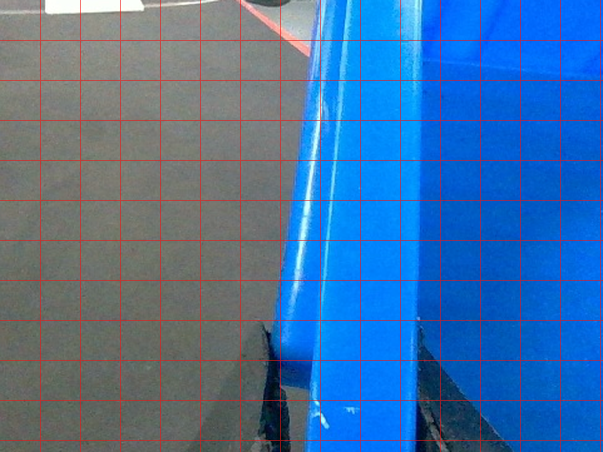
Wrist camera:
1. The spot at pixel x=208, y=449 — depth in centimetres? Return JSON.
{"estimate_cm": 7.0}
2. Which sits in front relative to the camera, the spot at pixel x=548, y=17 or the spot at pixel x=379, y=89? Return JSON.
{"estimate": "spot at pixel x=379, y=89"}
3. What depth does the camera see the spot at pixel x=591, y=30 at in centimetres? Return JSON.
{"estimate_cm": 27.1}
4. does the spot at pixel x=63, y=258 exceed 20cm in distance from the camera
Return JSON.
{"estimate": true}
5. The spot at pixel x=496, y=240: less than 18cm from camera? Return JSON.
{"estimate": false}
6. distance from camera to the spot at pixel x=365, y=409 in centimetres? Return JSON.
{"estimate_cm": 6.9}
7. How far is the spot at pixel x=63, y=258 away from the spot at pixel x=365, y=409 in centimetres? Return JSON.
{"estimate_cm": 49.3}
